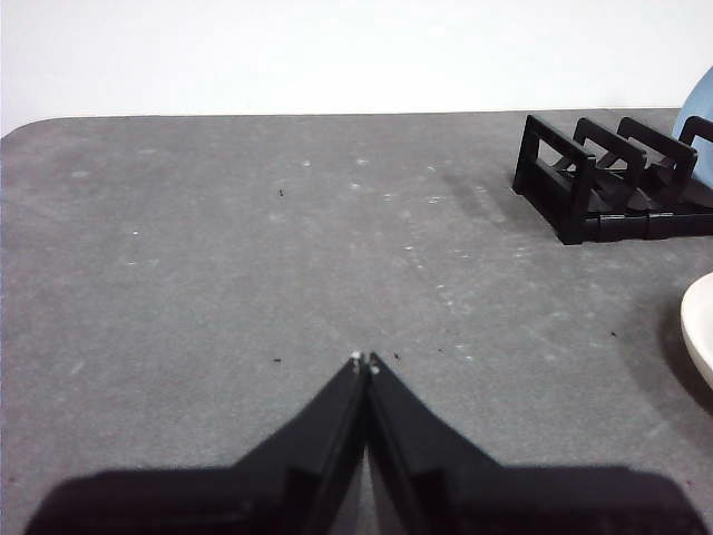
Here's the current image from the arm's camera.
distance from camera to the point at x=471, y=205, in m? A rough figure will do. Reply in plain English.
0.50 m, roughly.
What is the distance between the camera and the point at x=30, y=271, in m? A rough figure will do. Reply in plain English.
Close to 0.38 m.
Please report how much more distance separates the camera from the point at x=469, y=42 than from the point at x=306, y=328. In m, please. A rough figure will do. Reply in plain English.
About 0.41 m.
